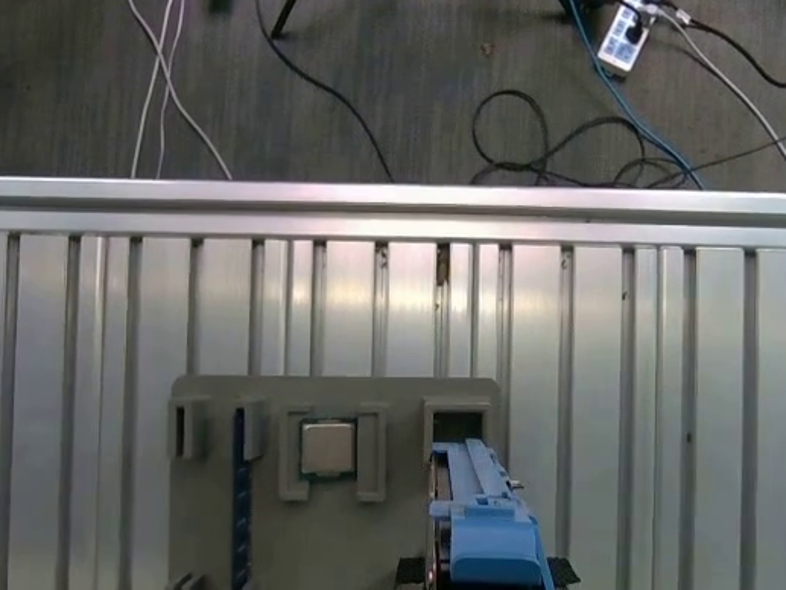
the small silver chip depth: 36.7 centimeters
gripper opening for the small silver chip: 3.2 centimeters
